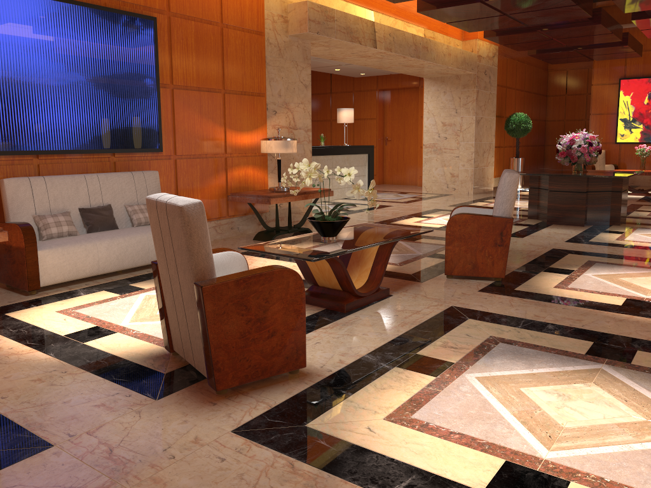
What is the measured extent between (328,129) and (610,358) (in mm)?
14229

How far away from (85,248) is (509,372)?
3674mm

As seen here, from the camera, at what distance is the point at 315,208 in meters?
10.6

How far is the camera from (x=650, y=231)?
761 cm

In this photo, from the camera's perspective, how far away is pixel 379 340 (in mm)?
3514

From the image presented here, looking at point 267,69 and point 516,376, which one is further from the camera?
point 267,69

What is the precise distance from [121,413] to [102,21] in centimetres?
438

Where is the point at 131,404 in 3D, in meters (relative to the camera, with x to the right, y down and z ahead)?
(-0.92, 0.87, 2.67)

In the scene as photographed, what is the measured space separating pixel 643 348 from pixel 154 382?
281cm

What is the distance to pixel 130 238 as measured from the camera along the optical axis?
529cm

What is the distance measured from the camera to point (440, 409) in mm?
2601

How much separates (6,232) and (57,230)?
717 mm

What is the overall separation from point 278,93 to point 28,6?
3513 millimetres

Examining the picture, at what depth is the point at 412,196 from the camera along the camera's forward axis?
12672 millimetres

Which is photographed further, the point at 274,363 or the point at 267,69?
the point at 267,69

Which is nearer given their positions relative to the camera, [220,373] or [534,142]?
[220,373]

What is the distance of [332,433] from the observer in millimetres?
2398

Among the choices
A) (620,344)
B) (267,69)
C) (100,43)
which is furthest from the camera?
(267,69)

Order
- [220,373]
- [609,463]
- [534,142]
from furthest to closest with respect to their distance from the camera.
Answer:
[534,142]
[220,373]
[609,463]

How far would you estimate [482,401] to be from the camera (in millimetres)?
2681

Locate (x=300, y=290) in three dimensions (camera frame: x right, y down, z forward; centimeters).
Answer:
(-13, 36, 291)

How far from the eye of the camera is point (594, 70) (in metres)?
15.5

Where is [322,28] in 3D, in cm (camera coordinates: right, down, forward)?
(-5, -276, 805)
